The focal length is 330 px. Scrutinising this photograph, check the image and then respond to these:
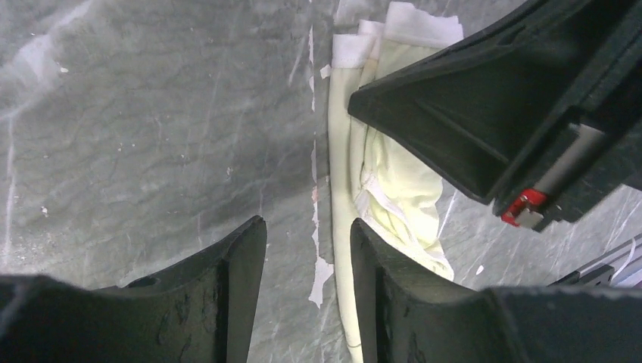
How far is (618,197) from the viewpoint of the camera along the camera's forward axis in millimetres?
419

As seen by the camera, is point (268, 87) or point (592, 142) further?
point (268, 87)

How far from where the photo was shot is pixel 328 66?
17.4cm

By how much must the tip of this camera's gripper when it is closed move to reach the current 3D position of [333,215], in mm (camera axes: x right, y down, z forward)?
(14, 2, 52)

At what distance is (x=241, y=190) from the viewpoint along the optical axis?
0.561 ft

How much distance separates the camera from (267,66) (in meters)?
0.159

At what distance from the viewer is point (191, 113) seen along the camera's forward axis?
0.487 ft

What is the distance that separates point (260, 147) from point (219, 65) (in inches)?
1.73

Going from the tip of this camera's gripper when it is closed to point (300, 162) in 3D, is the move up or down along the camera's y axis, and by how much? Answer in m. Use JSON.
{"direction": "up", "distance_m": 0.029}

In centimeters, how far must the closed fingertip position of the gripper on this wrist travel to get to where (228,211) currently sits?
4.7

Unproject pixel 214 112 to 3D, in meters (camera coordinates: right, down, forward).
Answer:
(-0.050, -0.033, 0.153)

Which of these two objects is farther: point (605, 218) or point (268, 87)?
point (605, 218)

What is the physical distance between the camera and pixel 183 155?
0.152 m

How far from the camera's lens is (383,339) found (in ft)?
0.244

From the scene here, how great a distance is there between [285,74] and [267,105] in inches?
0.71

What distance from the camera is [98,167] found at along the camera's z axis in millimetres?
137

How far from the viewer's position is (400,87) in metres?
0.142

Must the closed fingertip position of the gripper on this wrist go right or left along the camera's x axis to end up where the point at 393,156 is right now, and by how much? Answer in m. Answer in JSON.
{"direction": "right", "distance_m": 0.050}

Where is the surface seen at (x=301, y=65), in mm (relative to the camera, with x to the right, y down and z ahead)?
(-9, -60, 167)

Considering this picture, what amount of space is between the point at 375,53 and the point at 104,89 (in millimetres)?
134

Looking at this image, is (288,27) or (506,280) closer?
(288,27)

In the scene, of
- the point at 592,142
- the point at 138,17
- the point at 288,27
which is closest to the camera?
the point at 592,142

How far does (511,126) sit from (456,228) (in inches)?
6.44

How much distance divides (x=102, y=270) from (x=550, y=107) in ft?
0.638

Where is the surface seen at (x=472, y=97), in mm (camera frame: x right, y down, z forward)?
(60, -34, 127)

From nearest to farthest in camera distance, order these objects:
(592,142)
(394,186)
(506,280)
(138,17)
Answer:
(592,142) < (138,17) < (394,186) < (506,280)

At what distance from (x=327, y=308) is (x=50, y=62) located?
0.199m
